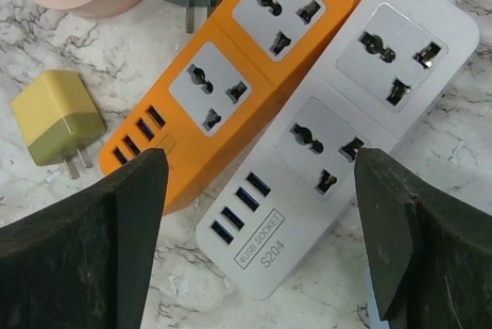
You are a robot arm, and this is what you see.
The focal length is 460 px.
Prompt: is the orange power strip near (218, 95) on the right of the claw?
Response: No.

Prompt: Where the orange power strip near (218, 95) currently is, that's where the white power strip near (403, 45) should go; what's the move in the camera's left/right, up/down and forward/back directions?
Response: 0.08 metres left; 0.02 metres down; 0.03 metres forward.

